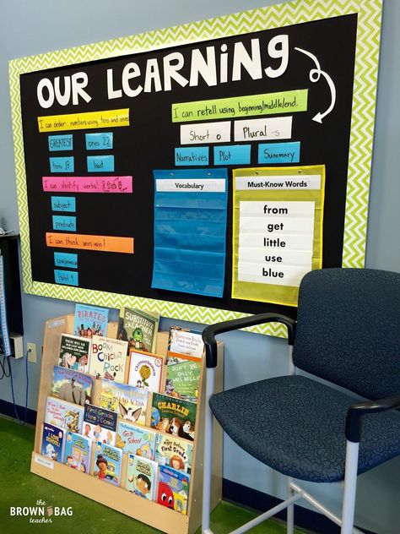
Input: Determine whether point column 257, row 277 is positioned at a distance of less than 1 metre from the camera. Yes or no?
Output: no
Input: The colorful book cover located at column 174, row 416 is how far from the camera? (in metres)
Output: ~2.495 metres
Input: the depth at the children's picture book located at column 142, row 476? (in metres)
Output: ~2.513 metres
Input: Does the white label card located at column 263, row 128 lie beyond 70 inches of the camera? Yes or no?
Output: yes
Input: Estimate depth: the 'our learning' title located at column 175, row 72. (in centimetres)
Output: ~242.4 centimetres
